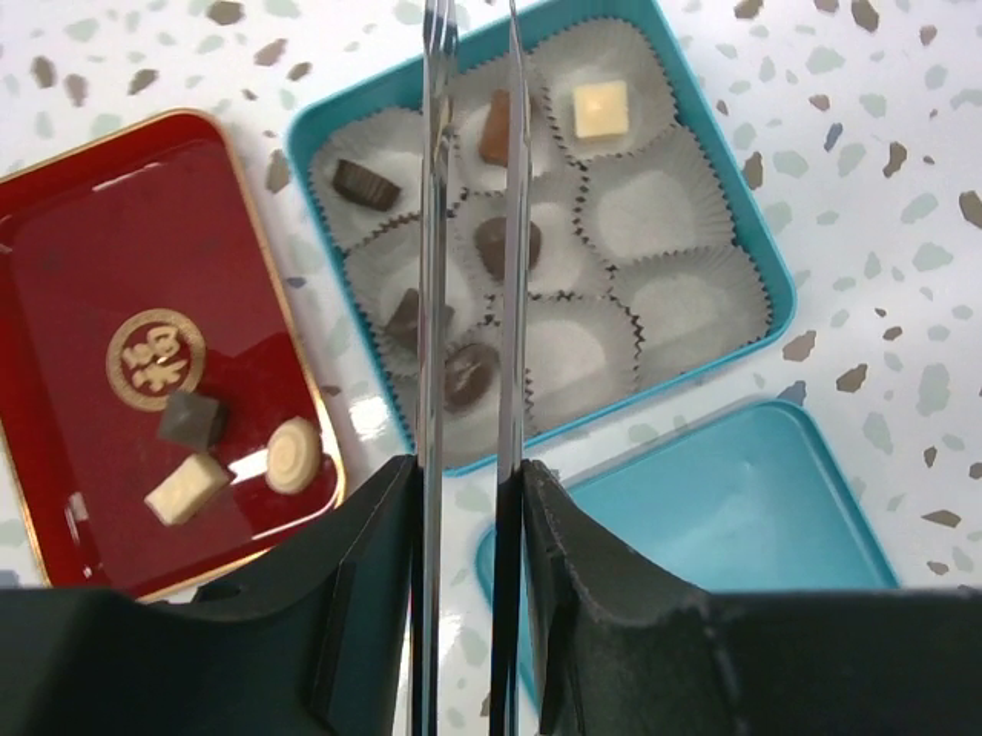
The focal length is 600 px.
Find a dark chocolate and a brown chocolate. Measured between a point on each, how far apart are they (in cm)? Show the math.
Dark chocolate: pixel (192, 422), depth ≈ 30.3 cm
Brown chocolate: pixel (356, 183), depth ≈ 30.5 cm
Gap across the image ≈ 14.8 cm
Depth gap = 30.5 - 30.3 = 0.2 cm
Straight-line distance = sqrt(gap across the image^2 + depth gap^2) = sqrt(14.8^2 + 0.2^2) = 14.8 cm
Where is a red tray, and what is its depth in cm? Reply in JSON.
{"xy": [131, 236], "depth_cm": 33.4}
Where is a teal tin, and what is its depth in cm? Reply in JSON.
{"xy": [396, 88], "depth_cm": 29.1}
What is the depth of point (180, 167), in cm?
33.4
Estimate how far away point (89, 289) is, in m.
0.33
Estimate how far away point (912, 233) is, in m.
0.31
